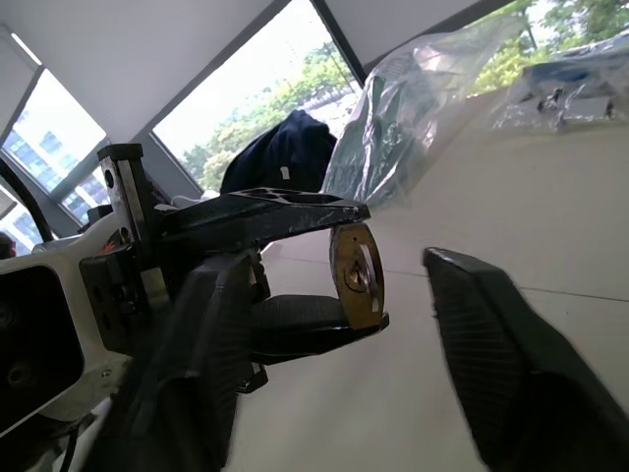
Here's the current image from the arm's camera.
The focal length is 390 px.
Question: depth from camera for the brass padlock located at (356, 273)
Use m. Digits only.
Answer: 0.109

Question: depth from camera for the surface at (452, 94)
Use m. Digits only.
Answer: 0.508

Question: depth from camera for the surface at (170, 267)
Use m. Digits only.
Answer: 0.128

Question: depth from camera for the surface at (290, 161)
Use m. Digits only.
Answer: 0.997

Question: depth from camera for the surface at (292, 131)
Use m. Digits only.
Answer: 0.981

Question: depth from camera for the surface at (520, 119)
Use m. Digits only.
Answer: 0.422

